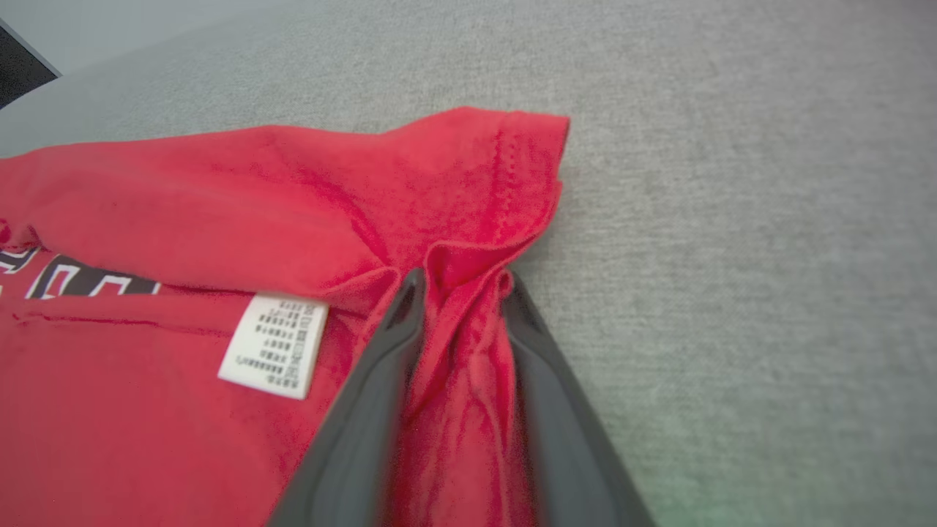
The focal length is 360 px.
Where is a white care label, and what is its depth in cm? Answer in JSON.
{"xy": [268, 363], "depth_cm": 8.9}
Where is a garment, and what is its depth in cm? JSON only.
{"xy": [297, 211], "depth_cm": 11.4}
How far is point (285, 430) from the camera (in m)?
0.08
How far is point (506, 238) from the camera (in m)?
0.09
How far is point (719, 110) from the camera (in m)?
0.11
